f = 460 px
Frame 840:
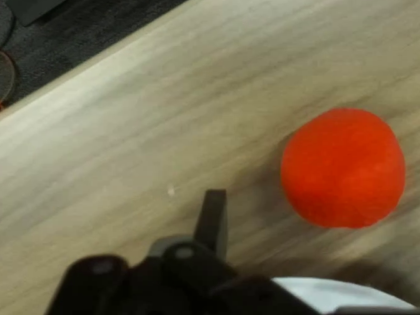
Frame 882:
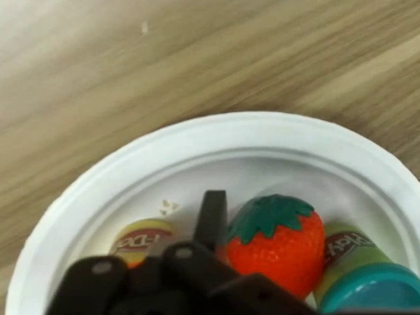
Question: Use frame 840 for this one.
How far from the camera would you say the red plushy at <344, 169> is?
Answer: 14.1 cm

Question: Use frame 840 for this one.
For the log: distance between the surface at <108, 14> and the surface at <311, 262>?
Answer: 112.4 cm

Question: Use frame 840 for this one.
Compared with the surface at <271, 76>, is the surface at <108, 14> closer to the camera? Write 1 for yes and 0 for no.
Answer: 0

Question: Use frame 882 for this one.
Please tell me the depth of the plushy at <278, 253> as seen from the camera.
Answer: 18.4 cm

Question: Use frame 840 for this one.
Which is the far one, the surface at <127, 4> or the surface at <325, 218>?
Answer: the surface at <127, 4>

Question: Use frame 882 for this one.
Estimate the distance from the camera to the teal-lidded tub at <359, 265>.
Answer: 18.9 cm

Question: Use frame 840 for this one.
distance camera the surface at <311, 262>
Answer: 19.7 cm

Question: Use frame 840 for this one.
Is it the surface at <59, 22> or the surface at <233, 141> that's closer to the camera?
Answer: the surface at <233, 141>

